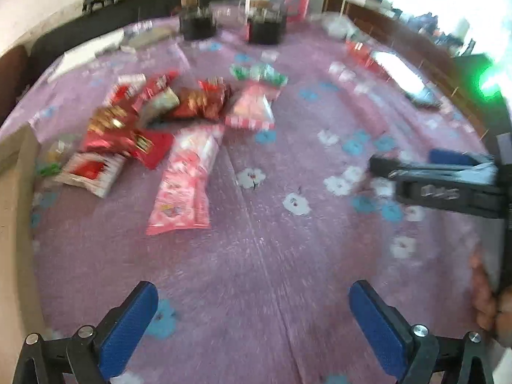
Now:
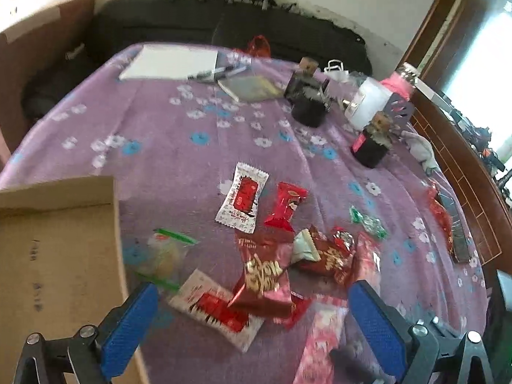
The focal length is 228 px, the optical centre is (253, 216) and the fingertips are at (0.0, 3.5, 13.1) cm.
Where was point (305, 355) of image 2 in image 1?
[161, 183]
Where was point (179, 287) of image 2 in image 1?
[62, 167]
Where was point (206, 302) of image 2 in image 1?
[77, 167]
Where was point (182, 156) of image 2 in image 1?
[82, 98]
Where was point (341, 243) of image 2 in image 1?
[207, 85]
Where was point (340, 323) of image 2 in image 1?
[205, 142]
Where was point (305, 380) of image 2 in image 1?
[164, 214]
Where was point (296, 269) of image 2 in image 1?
[165, 121]
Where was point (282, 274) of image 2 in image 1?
[127, 115]
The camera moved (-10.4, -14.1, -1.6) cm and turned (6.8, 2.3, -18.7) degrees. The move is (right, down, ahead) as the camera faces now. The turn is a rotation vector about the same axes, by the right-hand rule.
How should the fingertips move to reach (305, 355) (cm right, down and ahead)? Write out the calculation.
Same point in image 1: (161, 183)
Lens distortion: too large to triangulate
Depth ≈ 16.2 cm
Right of the camera ≈ 4.4 cm
Down from the camera ≈ 11.6 cm
From the fingertips = (right, down, depth) − fingertips = (4.4, 11.6, 16.2) − (0.0, 3.5, 13.1) = (4.4, 8.1, 3.1) cm
Would the fingertips close on that exact spot? no
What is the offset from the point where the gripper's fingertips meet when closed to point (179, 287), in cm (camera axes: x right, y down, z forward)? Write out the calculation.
Same point in image 1: (62, 167)
Lens distortion: too large to triangulate
Depth ≈ 17.6 cm
Right of the camera ≈ -6.1 cm
Down from the camera ≈ 5.9 cm
From the fingertips = (right, down, depth) − fingertips = (-6.1, 5.9, 17.6) − (0.0, 3.5, 13.1) = (-6.1, 2.4, 4.5) cm
Would the fingertips close on that exact spot? no
